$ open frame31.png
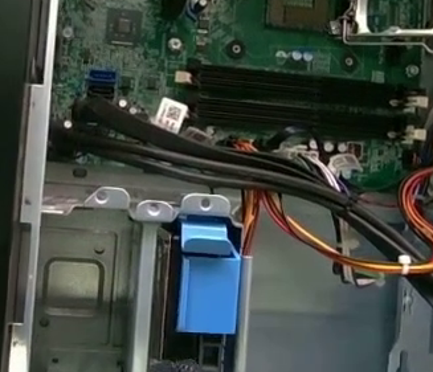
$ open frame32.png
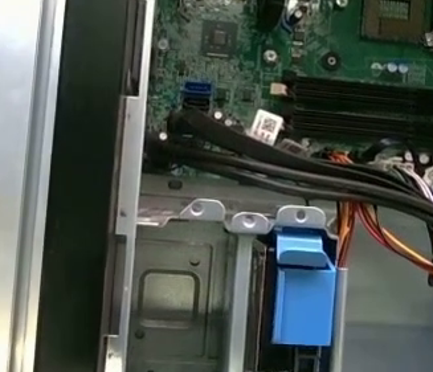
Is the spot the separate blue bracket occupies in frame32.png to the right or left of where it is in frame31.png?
Right
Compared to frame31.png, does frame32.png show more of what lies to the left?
Yes
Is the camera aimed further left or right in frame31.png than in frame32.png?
Right
